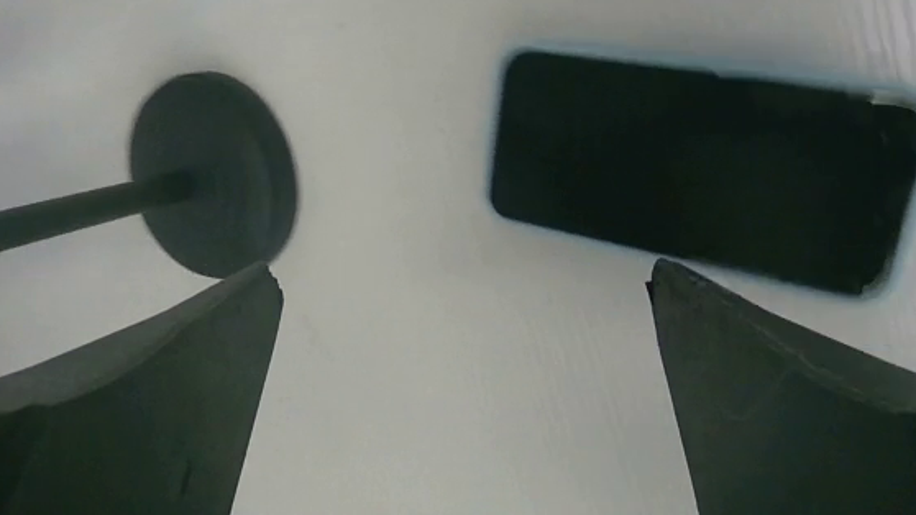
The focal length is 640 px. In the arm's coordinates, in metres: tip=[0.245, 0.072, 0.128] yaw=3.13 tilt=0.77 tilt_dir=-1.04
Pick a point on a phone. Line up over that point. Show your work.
Phone: pixel (759, 174)
Going straight down, the gripper lands at: (600, 178)
Error right in the picture ≈ 0.056 m
Error up in the picture ≈ 0.007 m
Picture right, in the arm's axes = (cos(yaw), sin(yaw)) = (cos(3.13), sin(3.13)) = (-1.000, 0.012)
Picture up, in the arm's axes = (-sin(yaw), cos(yaw)) = (-0.012, -1.000)
Move = error right * picture right + error up * picture up = 0.056 * (-1.000, 0.012) + 0.007 * (-0.012, -1.000) = (-0.056, -0.006) m
Target = tip + move = (0.245, 0.072) + (-0.056, -0.006) = (0.189, 0.066) m
Distance to move = sqrt((-0.056)^2 + (-0.006)^2) = 0.056 m
Already lined up (within 0.02 m)? 0.056 >= 0.02, so no
